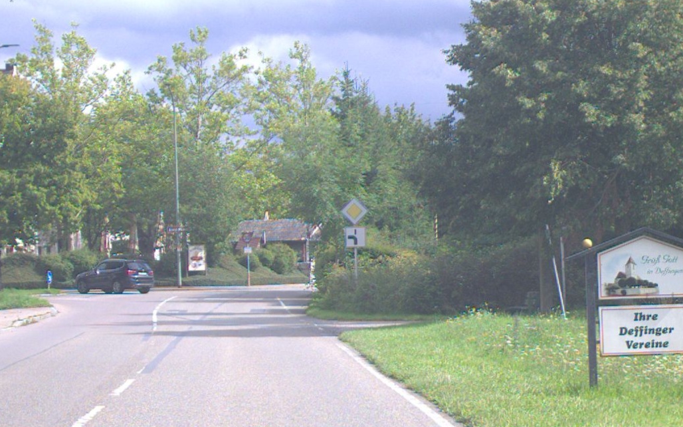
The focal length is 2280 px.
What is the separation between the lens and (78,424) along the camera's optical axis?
20.0 m

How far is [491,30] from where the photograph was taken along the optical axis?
51.5 m

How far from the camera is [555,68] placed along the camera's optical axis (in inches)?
1908

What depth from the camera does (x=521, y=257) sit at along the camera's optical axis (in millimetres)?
62309

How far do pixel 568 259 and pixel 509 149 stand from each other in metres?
3.02

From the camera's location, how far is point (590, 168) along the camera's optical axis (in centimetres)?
4785

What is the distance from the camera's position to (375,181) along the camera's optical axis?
7301 centimetres

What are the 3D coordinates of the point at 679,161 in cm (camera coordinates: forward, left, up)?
(4801, -711, 109)

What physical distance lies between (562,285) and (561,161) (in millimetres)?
4240

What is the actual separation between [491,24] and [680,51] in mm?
5107

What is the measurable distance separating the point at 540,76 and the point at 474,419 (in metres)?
28.2

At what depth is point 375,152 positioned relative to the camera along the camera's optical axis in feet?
241

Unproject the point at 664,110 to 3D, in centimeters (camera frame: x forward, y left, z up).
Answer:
(4827, -685, 217)

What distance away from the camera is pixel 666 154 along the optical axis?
47857 mm

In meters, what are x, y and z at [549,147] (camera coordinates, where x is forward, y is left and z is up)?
(50.02, -4.55, 1.44)

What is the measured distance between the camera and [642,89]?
4737 cm
